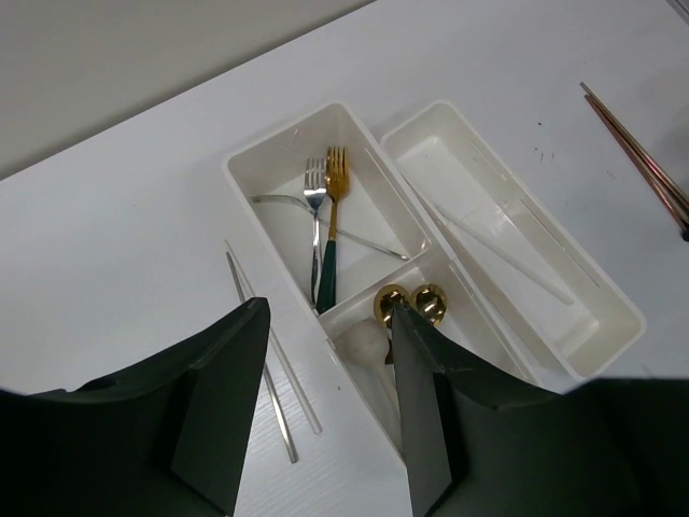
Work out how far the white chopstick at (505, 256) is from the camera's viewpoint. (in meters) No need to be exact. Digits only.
0.48
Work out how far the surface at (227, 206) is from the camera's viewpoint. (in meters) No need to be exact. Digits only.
0.49
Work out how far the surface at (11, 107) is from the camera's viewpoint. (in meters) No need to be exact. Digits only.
0.41
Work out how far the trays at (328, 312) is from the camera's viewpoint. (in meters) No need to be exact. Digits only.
0.40
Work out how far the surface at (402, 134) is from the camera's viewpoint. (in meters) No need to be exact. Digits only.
0.46
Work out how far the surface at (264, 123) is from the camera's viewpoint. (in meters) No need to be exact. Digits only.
0.51
